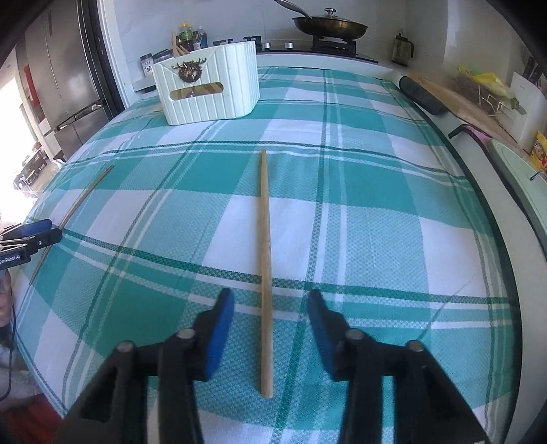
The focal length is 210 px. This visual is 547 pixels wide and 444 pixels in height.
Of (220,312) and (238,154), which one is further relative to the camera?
(238,154)

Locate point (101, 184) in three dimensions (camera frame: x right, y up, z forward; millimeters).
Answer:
(-256, 62, 237)

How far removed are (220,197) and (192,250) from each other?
0.059 meters

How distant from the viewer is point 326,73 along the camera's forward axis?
20.34 inches

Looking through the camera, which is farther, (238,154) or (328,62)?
(328,62)

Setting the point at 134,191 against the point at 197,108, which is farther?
the point at 197,108

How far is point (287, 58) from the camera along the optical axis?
1.776 ft

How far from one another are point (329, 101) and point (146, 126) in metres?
0.367

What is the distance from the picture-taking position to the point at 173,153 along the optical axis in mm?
257

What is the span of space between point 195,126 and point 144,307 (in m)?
0.284

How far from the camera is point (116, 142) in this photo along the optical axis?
326 millimetres

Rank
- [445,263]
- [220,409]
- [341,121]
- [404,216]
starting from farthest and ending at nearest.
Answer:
[341,121], [404,216], [445,263], [220,409]

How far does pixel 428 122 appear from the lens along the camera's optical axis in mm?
302

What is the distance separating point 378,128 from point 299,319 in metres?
0.302

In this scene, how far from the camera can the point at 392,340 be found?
0.107 meters

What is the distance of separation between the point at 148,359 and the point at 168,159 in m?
0.254

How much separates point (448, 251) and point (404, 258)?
0.055m

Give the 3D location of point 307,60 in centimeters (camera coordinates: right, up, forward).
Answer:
(11.0, 52.7, 53.6)

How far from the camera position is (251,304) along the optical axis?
0.131m

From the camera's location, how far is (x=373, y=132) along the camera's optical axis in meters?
0.270

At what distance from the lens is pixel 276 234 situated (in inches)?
6.53

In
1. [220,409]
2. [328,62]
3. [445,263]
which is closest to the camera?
[220,409]

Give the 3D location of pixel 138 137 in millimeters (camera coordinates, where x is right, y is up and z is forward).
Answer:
(-251, 165, 318)
